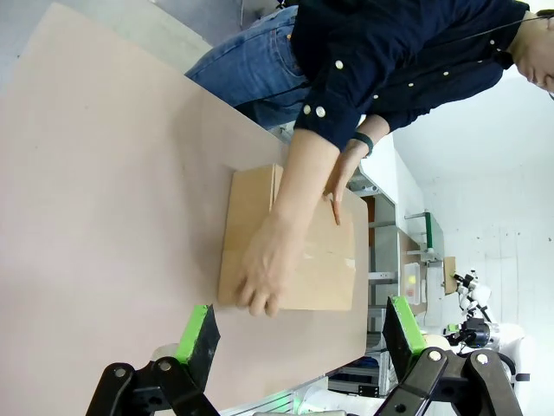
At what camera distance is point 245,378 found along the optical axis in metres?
0.558

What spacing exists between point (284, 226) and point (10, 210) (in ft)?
1.197

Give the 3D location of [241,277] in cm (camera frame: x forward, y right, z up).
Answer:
(46.0, -5.4, -9.7)

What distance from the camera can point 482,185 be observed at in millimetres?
2909

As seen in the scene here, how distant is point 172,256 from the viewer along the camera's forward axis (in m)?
0.468

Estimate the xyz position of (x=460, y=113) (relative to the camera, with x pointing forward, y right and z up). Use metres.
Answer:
(1.979, 1.356, 0.738)

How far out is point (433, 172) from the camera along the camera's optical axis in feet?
9.505

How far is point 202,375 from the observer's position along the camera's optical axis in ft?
0.351

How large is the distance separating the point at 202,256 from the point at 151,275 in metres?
0.104

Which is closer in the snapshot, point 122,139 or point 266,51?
point 122,139

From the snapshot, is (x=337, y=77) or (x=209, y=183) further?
(x=209, y=183)

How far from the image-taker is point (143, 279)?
420 millimetres

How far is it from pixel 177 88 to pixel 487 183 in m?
3.418

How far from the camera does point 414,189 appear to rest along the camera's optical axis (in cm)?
257.7

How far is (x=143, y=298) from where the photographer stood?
0.415m

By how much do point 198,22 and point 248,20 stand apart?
1.839 ft

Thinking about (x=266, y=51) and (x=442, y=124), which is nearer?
(x=266, y=51)
